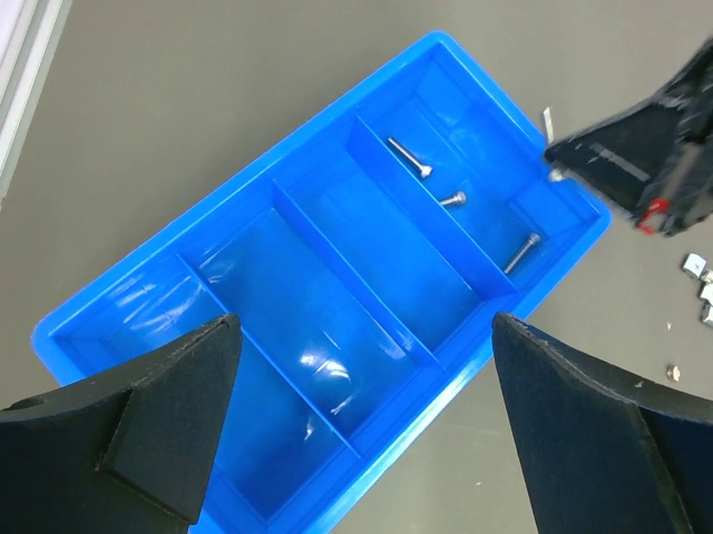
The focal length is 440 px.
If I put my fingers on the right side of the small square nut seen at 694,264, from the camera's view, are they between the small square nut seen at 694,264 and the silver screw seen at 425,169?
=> No
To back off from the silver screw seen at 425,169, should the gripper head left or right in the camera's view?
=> Left
